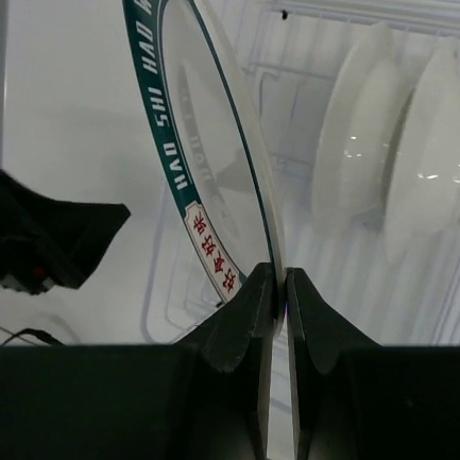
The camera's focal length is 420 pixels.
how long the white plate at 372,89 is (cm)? About 16.3 cm.
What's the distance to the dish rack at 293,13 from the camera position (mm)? Somewhere near 461 mm.
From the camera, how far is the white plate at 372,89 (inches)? 11.5 in.
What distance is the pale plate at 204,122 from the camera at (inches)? The depth is 8.2 in.
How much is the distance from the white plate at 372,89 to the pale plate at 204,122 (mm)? Around 137 mm.
